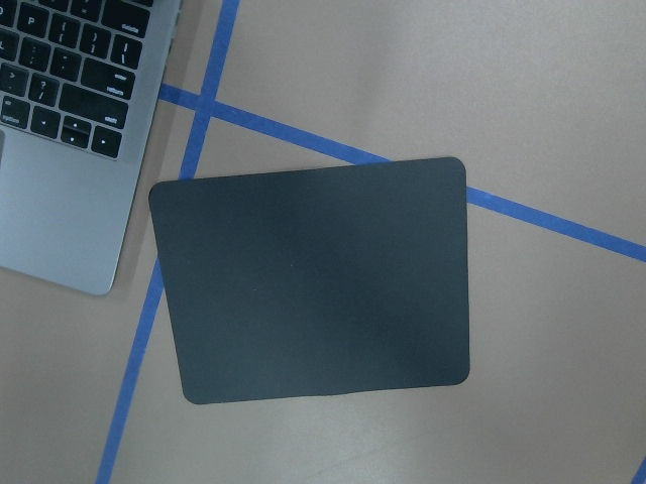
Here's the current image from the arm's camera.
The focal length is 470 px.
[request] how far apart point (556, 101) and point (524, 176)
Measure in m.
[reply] 0.050
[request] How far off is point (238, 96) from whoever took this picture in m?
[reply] 0.293
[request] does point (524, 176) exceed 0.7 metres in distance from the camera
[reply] No.
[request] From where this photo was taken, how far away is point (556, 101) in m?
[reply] 0.293
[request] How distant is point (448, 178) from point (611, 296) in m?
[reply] 0.145
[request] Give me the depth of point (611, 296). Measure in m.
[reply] 0.324
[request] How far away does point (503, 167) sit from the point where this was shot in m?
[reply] 0.303
